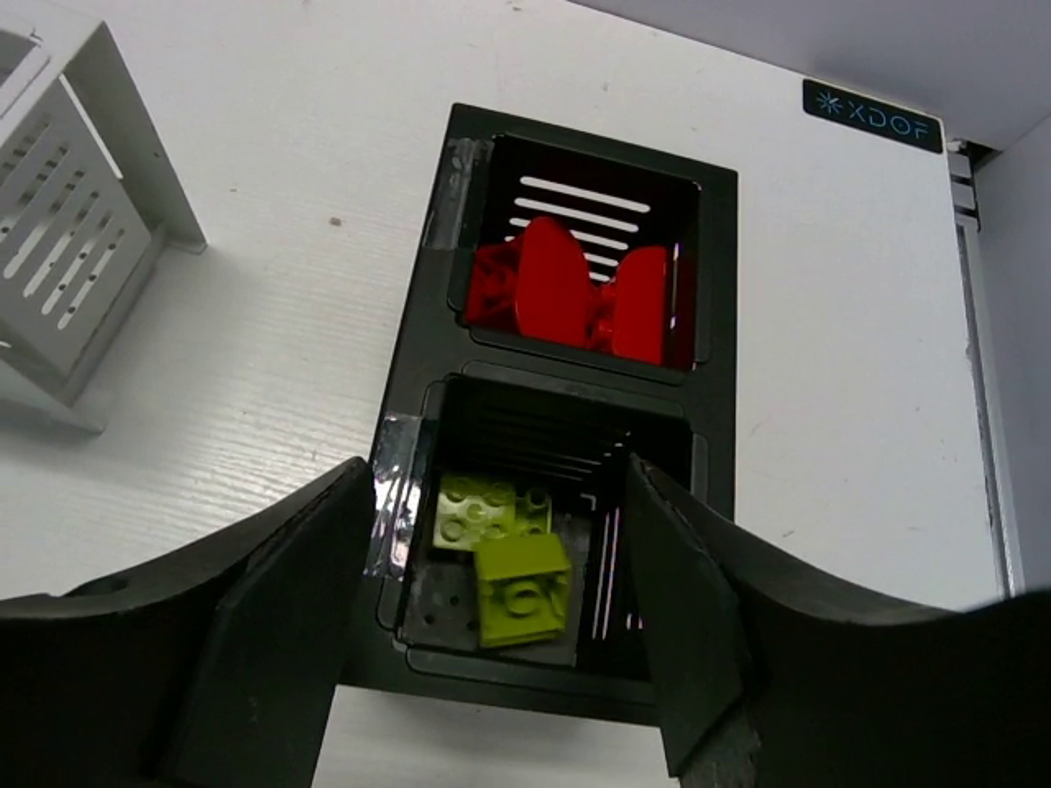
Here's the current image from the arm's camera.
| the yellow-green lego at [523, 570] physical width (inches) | 1.4 |
